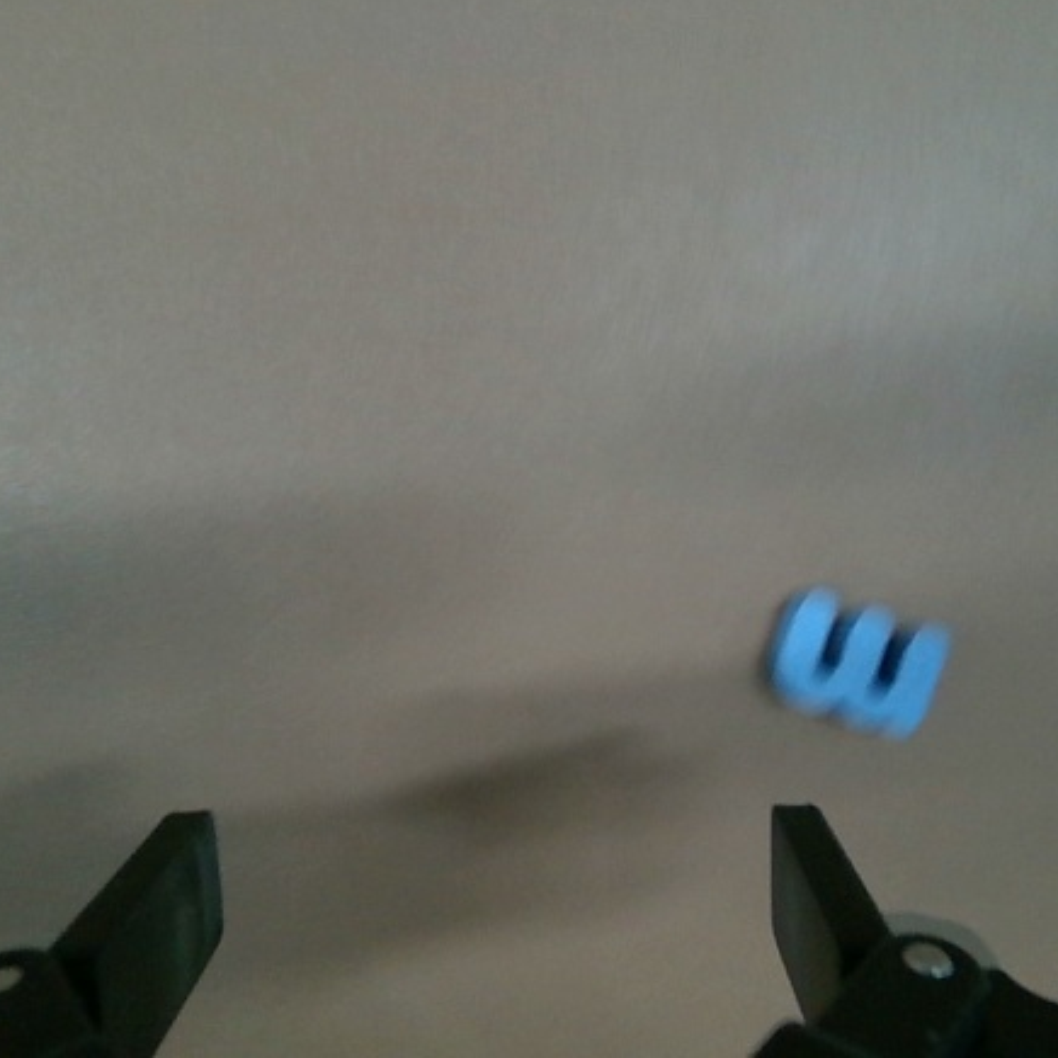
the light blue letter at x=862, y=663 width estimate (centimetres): 2.6
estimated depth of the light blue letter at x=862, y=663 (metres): 0.212
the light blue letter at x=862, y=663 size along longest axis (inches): 1.6
